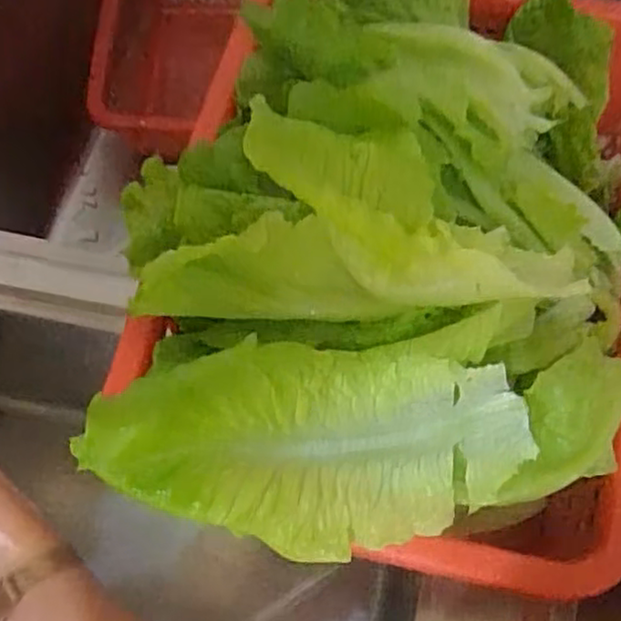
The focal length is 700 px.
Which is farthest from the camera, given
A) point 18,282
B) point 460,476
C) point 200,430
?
point 18,282

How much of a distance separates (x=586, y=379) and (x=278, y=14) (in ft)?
0.77

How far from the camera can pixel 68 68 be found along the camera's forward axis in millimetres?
819

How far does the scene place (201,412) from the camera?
254 mm

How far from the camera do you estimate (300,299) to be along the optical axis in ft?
1.03

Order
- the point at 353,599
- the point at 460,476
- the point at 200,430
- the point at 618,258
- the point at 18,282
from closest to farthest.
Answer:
the point at 200,430 < the point at 460,476 < the point at 618,258 < the point at 18,282 < the point at 353,599

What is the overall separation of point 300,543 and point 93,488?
39.6 cm

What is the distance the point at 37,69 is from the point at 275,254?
2.025 feet

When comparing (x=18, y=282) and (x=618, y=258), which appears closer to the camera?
(x=618, y=258)

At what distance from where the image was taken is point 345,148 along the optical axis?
311 millimetres

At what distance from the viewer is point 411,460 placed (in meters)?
0.30

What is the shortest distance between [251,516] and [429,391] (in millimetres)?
96

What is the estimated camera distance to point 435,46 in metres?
0.37

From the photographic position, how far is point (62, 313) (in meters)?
0.46

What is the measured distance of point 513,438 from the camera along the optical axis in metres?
0.30

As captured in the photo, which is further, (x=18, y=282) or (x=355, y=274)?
(x=18, y=282)

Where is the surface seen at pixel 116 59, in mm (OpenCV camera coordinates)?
(-229, -282, 894)

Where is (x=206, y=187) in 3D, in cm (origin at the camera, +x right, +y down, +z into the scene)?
(-4.8, -5.2, 33.8)

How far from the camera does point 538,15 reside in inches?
17.00

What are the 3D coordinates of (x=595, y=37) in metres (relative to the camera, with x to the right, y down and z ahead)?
(0.157, -0.143, 0.421)

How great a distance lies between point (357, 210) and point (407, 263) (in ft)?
0.11

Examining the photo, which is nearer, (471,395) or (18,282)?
(471,395)

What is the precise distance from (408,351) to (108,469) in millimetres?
135
